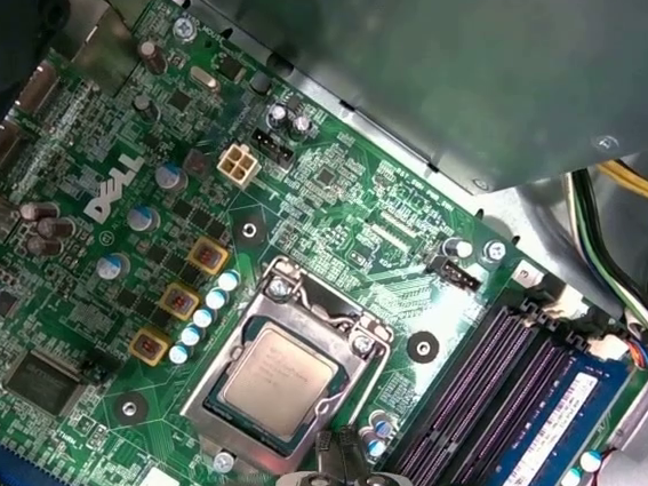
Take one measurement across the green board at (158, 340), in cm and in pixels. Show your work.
Real size: about 15.9 cm
Edges: (60, 481), (322, 110)
Size in pixels = sqrt((322 - 60)^2 + (481 - 110)^2) = 454 px
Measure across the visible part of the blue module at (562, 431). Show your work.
Real size: about 1.8 cm
Edges: (535, 413), (583, 446)
Size in pixels = sqrt((583 - 535)^2 + (446 - 413)^2) = 58 px
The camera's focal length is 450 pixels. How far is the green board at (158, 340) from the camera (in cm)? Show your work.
Depth = focal length * real size / size in pixels = 450 * 15.9 / 454 = 15.8 cm
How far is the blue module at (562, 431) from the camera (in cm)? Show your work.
Depth = focal length * real size / size in pixels = 450 * 1.8 / 58 = 14.0 cm
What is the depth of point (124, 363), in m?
0.157
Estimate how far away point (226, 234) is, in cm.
15.8
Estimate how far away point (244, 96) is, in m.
0.156
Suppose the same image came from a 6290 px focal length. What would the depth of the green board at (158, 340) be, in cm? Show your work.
Depth = focal length * real size / size in pixels = 6290 * 15.9 / 454 = 220.3 cm
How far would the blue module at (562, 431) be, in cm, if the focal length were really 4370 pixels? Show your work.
Depth = focal length * real size / size in pixels = 4370 * 1.8 / 58 = 135.6 cm
